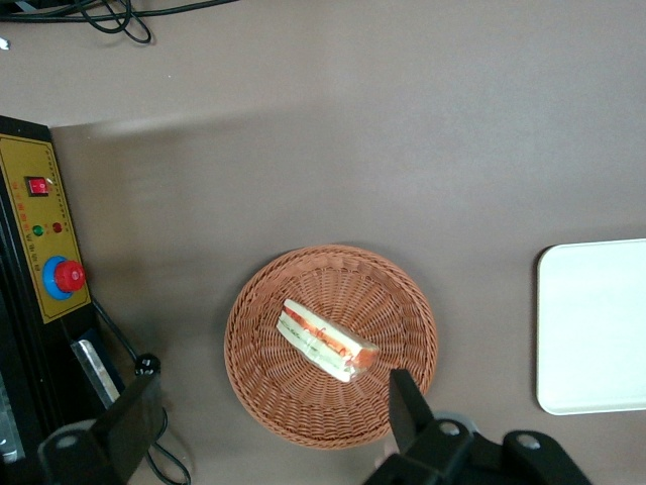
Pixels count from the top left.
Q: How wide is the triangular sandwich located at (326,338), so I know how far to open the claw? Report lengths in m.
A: 0.058 m
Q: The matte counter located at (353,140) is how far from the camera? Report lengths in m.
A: 0.547 m
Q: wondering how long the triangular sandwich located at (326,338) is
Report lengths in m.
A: 0.146 m
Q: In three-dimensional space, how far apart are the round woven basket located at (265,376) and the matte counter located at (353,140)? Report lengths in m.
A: 0.366 m
